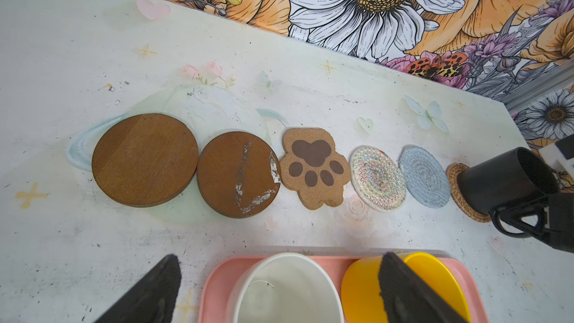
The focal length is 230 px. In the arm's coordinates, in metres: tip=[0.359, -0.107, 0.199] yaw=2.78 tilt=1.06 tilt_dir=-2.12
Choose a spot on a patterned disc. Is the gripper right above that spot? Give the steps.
Patterned disc: pixel (377, 178)
Spot straight below the gripper: (242, 280)
Gap right in the image ≈ 0.228 m
Gap up in the image ≈ 0.138 m
Image right, in the arm's axes = (cos(yaw), sin(yaw)) = (cos(2.78), sin(2.78)) = (-0.935, 0.354)
Image up, in the arm's axes = (-sin(yaw), cos(yaw)) = (-0.354, -0.935)
Move = gap right × image right + gap up × image up = 0.228 × (-0.935, 0.354) + 0.138 × (-0.354, -0.935) = (-0.262, -0.048) m
Target = tip + move = (0.359, -0.107) + (-0.262, -0.048) = (0.097, -0.155) m
Length of the move = √((-0.262)² + (-0.048)²) = 0.266 m
Lined up (within 0.02 m)? 0.266 ≥ 0.02, so no
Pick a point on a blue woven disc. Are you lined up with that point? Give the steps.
Blue woven disc: pixel (425, 176)
Spot straight below the gripper: (242, 280)
Gap right in the image ≈ 0.336 m
Gap up in the image ≈ 0.154 m
Image right, in the arm's axes = (cos(yaw), sin(yaw)) = (cos(2.78), sin(2.78)) = (-0.935, 0.354)
Image up, in the arm's axes = (-sin(yaw), cos(yaw)) = (-0.354, -0.935)
Move = gap right × image right + gap up × image up = 0.336 × (-0.935, 0.354) + 0.154 × (-0.354, -0.935) = (-0.369, -0.025) m
Target = tip + move = (0.359, -0.107) + (-0.369, -0.025) = (-0.010, -0.132) m
Length of the move = √((-0.369)² + (-0.025)²) = 0.370 m
Lined up (within 0.02 m)? 0.370 ≥ 0.02, so no
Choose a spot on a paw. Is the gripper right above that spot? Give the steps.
Paw: pixel (312, 168)
Spot straight below the gripper: (242, 280)
Gap right in the image ≈ 0.111 m
Gap up in the image ≈ 0.138 m
Image right, in the arm's axes = (cos(yaw), sin(yaw)) = (cos(2.78), sin(2.78)) = (-0.935, 0.354)
Image up, in the arm's axes = (-sin(yaw), cos(yaw)) = (-0.354, -0.935)
Move = gap right × image right + gap up × image up = 0.111 × (-0.935, 0.354) + 0.138 × (-0.354, -0.935) = (-0.153, -0.090) m
Target = tip + move = (0.359, -0.107) + (-0.153, -0.090) = (0.206, -0.197) m
Length of the move = √((-0.153)² + (-0.090)²) = 0.178 m
Lined up (within 0.02 m)? 0.178 ≥ 0.02, so no
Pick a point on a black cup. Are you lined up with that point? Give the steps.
Black cup: pixel (506, 181)
Spot straight below the gripper: (242, 280)
Gap right in the image ≈ 0.412 m
Gap up in the image ≈ 0.125 m
Image right, in the arm's axes = (cos(yaw), sin(yaw)) = (cos(2.78), sin(2.78)) = (-0.935, 0.354)
Image up, in the arm's axes = (-sin(yaw), cos(yaw)) = (-0.354, -0.935)
Move = gap right × image right + gap up × image up = 0.412 × (-0.935, 0.354) + 0.125 × (-0.354, -0.935) = (-0.429, 0.029) m
Target = tip + move = (0.359, -0.107) + (-0.429, 0.029) = (-0.070, -0.078) m
Length of the move = √((-0.429)² + 0.029²) = 0.430 m
Lined up (within 0.02 m)? 0.430 ≥ 0.02, so no
